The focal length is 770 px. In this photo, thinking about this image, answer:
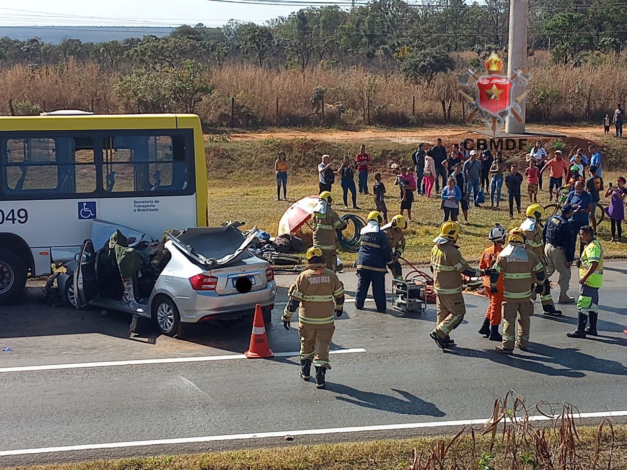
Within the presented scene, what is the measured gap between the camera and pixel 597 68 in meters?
43.4

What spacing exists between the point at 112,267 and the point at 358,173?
13086 mm

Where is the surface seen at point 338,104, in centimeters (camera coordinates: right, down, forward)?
(129, -685, 4012)

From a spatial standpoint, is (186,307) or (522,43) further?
(522,43)

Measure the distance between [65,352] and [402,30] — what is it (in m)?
68.3

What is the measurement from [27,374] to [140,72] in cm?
3073

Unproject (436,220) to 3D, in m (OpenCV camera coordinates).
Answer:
(3.19, -0.39, 19.97)

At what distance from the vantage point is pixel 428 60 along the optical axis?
44625mm

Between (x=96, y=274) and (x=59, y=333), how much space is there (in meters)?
1.06

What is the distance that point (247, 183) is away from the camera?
96.0ft

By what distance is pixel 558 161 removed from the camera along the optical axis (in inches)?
909

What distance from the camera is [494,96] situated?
1442 inches

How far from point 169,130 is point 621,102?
34.4 metres

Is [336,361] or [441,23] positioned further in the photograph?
[441,23]

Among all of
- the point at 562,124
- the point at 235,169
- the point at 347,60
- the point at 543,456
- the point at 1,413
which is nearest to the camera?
the point at 543,456

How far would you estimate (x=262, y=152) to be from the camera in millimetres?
31594

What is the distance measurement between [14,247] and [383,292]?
6.11 m

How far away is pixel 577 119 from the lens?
40812mm

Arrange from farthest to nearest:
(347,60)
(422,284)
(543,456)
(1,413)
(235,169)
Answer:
(347,60) → (235,169) → (422,284) → (1,413) → (543,456)

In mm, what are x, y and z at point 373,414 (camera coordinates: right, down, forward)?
(647, 1940, 8273)

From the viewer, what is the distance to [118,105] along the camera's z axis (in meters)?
37.3

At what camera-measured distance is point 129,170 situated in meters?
12.9

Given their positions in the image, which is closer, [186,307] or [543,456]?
[543,456]
